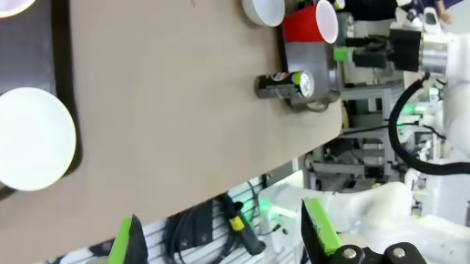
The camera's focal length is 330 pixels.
From this photo, how wide is the can at [281, 85]?
A: 0.091 metres
B: 0.061 metres
B
Give the depth of the can at [281, 85] relative to the camera.
A: 0.419 metres
B: 1.288 metres
C: 2.258 metres
D: 0.735 metres
D
How much distance separates the camera from the white bowl at [263, 1]?
A: 0.755 metres
B: 1.533 metres
C: 2.184 metres
D: 1.076 metres
A
